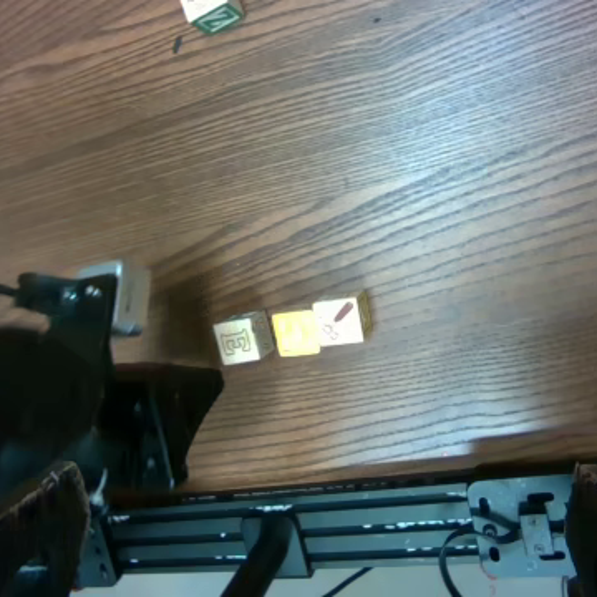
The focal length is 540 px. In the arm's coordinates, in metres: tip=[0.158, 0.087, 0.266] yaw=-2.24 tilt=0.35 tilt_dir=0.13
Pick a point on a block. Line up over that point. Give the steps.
Block: pixel (241, 332)
Going straight down, the gripper lands at: (431, 273)
Error right in the picture ≈ -0.128 m
Error up in the picture ≈ -0.044 m
Picture right, in the arm's axes = (cos(yaw), sin(yaw)) = (cos(-2.24), sin(-2.24)) = (-0.620, -0.784)
Picture up, in the arm's axes = (-sin(yaw), cos(yaw)) = (0.784, -0.620)
Move = error right · picture right + error up · picture up = -0.128 · (-0.620, -0.784) + (-0.044) · (0.784, -0.620) = (0.045, 0.128) m
Target = tip + move = (0.158, 0.087) + (0.045, 0.128) = (0.203, 0.215) m
Distance to move = √(0.045² + 0.128²) = 0.136 m
Lined up before moving (within 0.02 m)? 0.136 ≥ 0.02, so no
